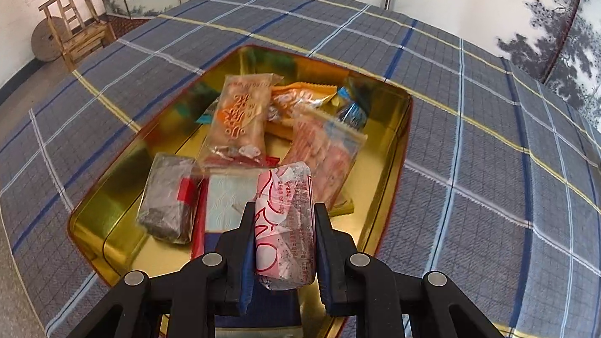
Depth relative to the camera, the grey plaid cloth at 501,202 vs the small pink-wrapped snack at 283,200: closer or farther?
farther

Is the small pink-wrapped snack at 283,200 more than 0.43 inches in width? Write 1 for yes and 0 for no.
1

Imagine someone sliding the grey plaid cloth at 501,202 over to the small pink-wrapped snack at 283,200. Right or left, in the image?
left

